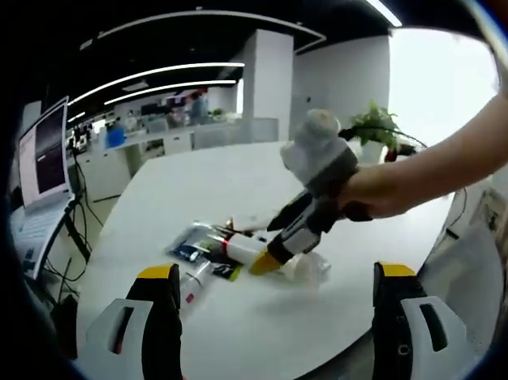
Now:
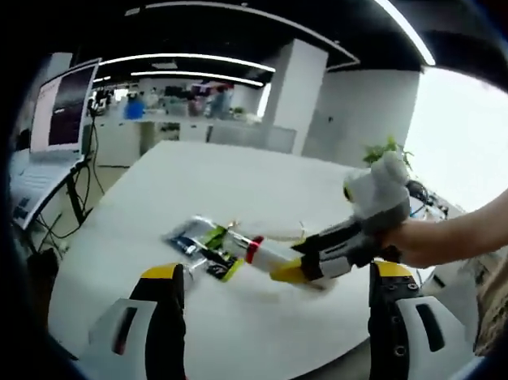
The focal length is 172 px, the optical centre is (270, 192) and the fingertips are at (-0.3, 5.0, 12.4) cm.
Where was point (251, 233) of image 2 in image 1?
[248, 227]
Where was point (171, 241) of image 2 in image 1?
[174, 252]
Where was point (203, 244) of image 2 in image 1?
[204, 248]
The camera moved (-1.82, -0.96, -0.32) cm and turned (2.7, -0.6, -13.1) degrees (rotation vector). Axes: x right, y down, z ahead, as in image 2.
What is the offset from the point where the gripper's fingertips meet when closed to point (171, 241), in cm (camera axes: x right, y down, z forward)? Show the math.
Match in image 1: (174, 252)
Lens distortion: too large to triangulate
Depth by eye: about 28.5 cm
Right of the camera: about -19.3 cm
Down from the camera: about 9.5 cm
Offset = (right, down, depth) - fingertips = (-19.3, 9.5, 28.5) - (-0.3, 5.0, 12.4) = (-19.0, 4.5, 16.1) cm
Would closing now pinch that exact spot? no
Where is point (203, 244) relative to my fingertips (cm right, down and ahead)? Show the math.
Match in image 1: (204, 248)
Lens distortion: too large to triangulate
Depth by eye: about 30.3 cm
Right of the camera: about -13.0 cm
Down from the camera: about 10.1 cm
Offset = (right, down, depth) - fingertips = (-13.0, 10.1, 30.3) - (-0.3, 5.0, 12.4) = (-12.7, 5.1, 17.9) cm
Would closing now pinch that exact spot? no
